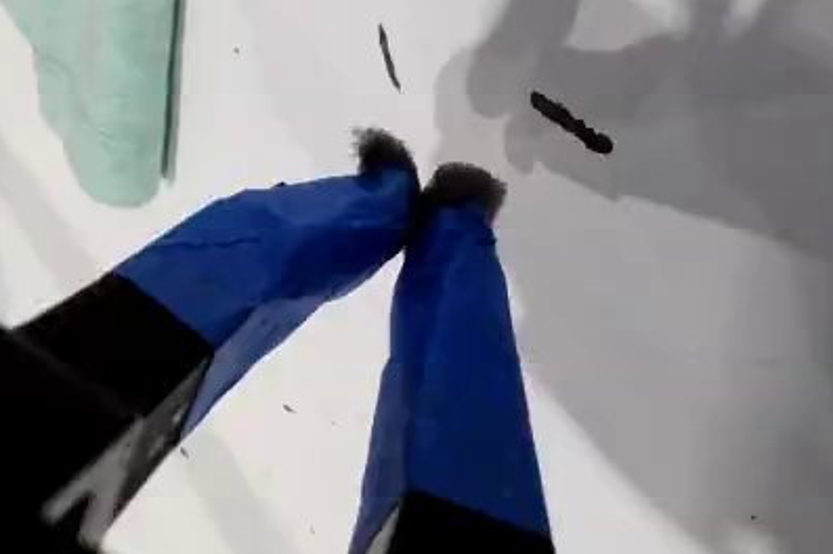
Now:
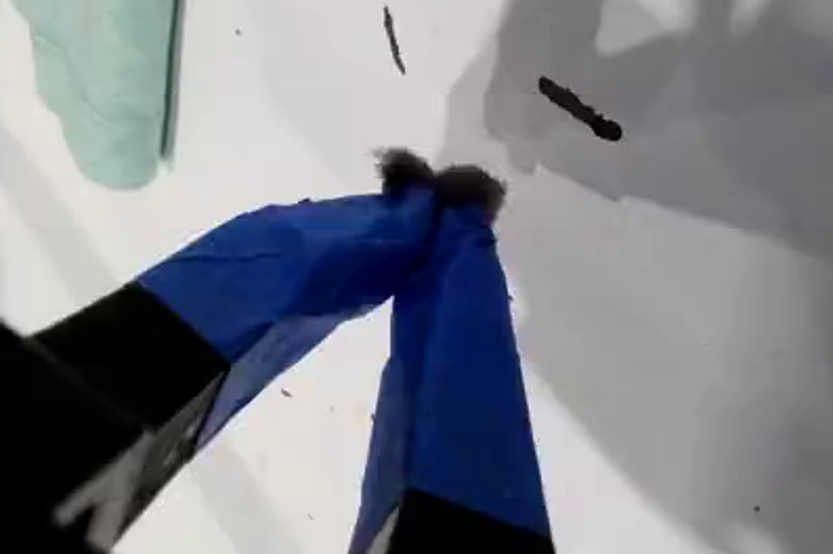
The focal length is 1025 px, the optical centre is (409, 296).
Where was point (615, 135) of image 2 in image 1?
[606, 148]
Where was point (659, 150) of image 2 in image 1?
[653, 150]
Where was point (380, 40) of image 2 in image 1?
[375, 58]
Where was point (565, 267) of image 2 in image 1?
[561, 276]
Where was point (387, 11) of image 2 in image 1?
[381, 29]
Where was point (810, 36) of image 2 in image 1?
[797, 45]
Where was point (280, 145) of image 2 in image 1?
[279, 160]
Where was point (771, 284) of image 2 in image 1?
[763, 290]
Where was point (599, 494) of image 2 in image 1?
[597, 502]
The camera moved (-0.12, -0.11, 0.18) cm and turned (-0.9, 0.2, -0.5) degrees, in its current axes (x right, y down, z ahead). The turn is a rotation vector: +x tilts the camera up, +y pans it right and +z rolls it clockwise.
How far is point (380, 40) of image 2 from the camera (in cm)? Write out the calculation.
Match in image 1: (375, 58)
Lens distortion: small
With the camera's turn undone = (375, 58) rotated by (0.9, -0.2, 0.5) degrees = (373, 41)
Shift in x = 373 - 380 = -7 px, too small to triangulate
Estimated depth: about 19.9 cm
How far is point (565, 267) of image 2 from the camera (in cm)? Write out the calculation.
Match in image 1: (561, 276)
Lens distortion: small
With the camera's turn undone = (561, 276) rotated by (0.9, -0.2, 0.5) degrees = (558, 261)
Shift in x = 558 - 565 = -7 px, too small to triangulate
Estimated depth: about 18.0 cm
